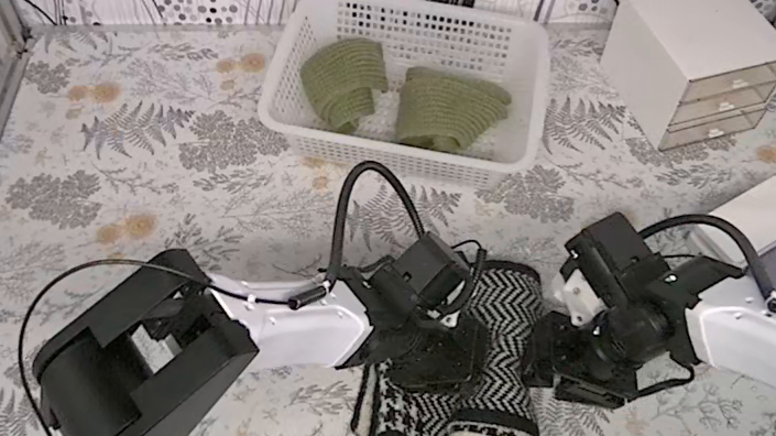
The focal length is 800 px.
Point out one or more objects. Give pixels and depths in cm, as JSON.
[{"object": "white mini drawer cabinet", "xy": [693, 60], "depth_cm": 99.9}, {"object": "white plastic laundry basket", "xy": [467, 86], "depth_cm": 105.3}]
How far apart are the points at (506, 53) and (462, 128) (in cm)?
16.4
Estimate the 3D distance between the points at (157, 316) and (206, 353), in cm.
7.4
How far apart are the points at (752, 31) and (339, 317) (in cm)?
71.6
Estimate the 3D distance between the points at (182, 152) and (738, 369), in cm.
72.8
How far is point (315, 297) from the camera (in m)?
0.610
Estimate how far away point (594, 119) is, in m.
1.123
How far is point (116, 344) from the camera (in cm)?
51.9
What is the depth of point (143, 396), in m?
0.484
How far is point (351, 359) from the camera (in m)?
0.661
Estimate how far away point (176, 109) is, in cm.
113.6
